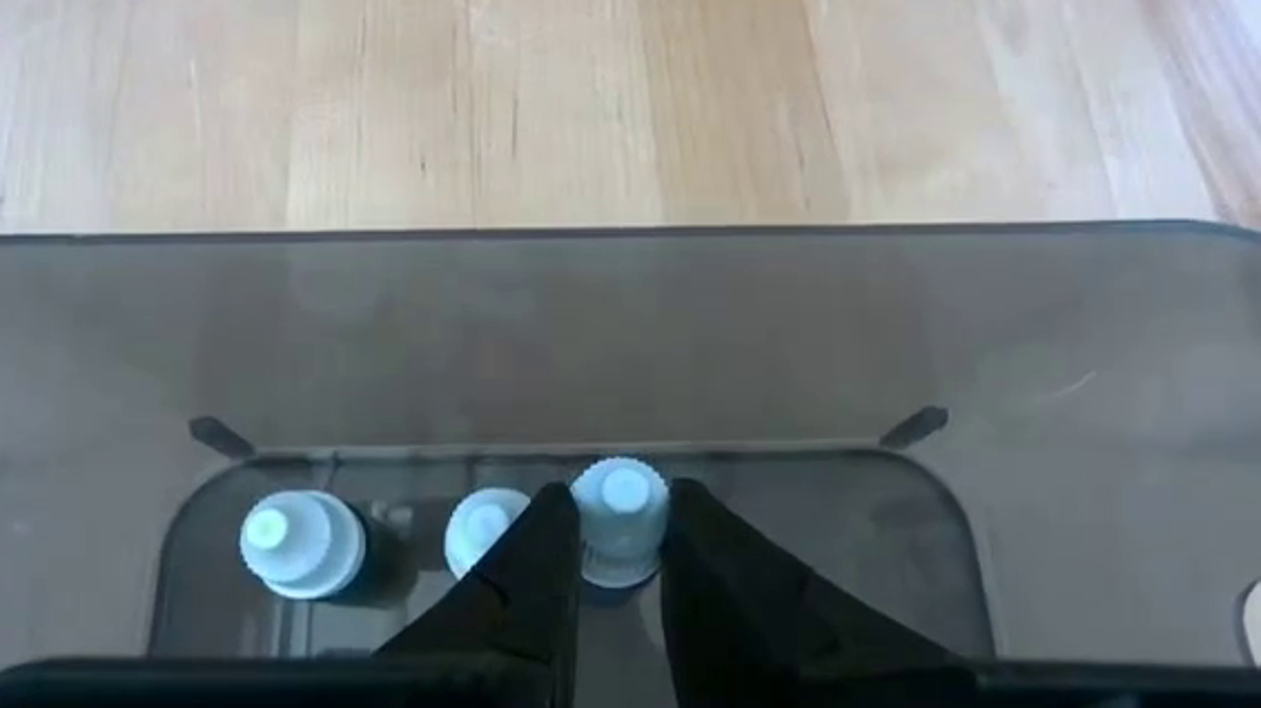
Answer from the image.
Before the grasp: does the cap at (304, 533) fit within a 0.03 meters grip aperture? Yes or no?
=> Yes.
